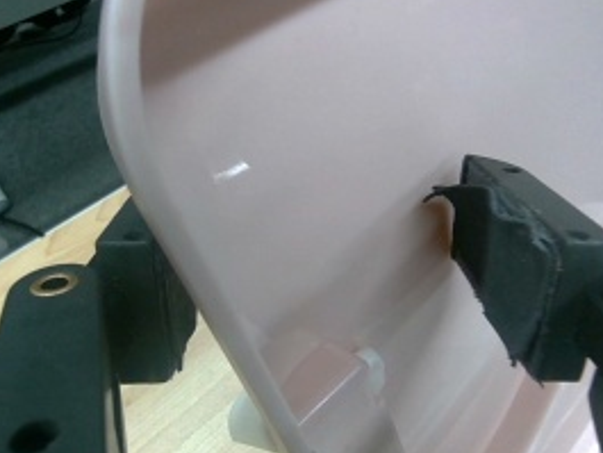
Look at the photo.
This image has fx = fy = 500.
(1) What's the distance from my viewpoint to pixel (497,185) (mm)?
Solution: Estimated at 106 mm.
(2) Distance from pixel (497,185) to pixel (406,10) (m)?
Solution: 0.056 m
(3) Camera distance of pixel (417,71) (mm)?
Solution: The camera is 132 mm from pixel (417,71).
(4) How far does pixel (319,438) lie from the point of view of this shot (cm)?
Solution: The camera is 9.4 cm from pixel (319,438).
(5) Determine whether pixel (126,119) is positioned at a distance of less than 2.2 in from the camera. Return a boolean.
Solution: False
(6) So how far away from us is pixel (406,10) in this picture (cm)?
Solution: Looks like 12.9 cm.
